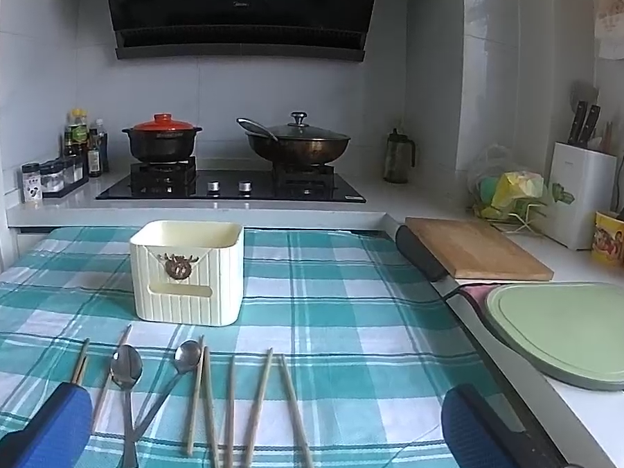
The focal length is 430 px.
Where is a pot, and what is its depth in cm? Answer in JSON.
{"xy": [298, 143], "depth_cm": 118.5}
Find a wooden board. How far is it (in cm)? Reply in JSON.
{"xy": [471, 250], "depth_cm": 74.7}
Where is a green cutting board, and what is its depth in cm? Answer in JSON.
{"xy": [590, 335], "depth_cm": 45.8}
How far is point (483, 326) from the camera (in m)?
0.533
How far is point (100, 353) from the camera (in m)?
0.556
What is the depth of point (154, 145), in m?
1.231
